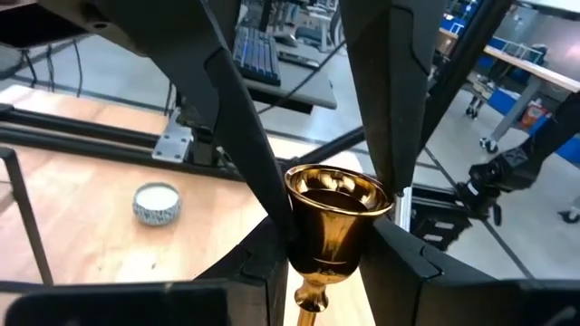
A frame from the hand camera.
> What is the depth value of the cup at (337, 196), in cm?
Around 10.8 cm.
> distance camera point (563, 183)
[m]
It's about 3.184 m away.
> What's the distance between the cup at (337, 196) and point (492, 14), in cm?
Roughly 35.5 cm.
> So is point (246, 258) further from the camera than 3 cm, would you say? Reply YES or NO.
YES
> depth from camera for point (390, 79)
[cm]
Close to 7.2 cm.
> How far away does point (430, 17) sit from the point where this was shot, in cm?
Estimated at 6.7 cm.
